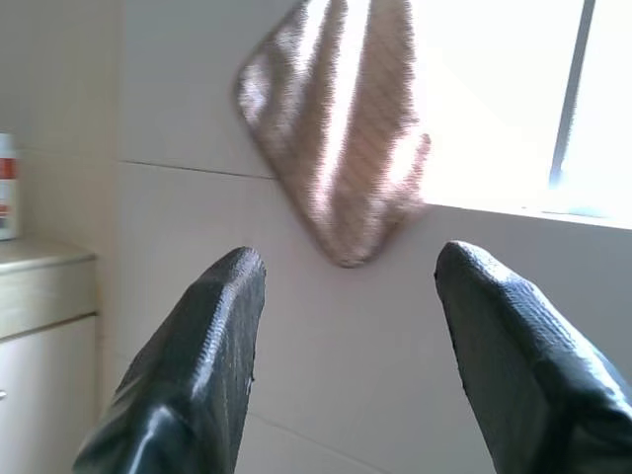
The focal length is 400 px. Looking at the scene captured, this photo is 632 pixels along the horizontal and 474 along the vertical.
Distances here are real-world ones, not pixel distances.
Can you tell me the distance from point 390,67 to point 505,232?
16.3 centimetres

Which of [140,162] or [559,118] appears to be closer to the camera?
[559,118]

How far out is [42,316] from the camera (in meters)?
0.488

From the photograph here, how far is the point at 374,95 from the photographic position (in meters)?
0.337

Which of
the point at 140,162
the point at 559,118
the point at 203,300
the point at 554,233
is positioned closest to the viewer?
the point at 203,300

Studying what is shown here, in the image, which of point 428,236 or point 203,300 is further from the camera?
point 428,236

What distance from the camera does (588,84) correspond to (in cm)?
33.5

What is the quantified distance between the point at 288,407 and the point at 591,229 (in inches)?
12.14

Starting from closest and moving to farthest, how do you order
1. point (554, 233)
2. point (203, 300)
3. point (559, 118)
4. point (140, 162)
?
1. point (203, 300)
2. point (554, 233)
3. point (559, 118)
4. point (140, 162)

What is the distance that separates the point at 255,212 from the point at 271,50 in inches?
5.91

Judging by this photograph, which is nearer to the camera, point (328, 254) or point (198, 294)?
point (198, 294)

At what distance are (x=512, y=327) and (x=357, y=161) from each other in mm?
285

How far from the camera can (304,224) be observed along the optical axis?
0.365 metres

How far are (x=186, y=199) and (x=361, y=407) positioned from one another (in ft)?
0.923

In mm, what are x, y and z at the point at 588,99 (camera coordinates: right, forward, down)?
(229, 336, -112)

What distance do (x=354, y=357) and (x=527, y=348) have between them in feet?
1.041

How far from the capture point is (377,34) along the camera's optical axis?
1.104ft

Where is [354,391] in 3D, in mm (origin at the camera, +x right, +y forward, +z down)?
(35, 368, 146)

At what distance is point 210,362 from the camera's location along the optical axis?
0.059 m

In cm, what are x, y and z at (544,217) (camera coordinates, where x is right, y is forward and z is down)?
(16.5, 29.0, -1.0)

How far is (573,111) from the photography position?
0.341 m

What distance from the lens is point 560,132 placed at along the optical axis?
346 millimetres

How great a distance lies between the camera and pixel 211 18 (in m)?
0.403
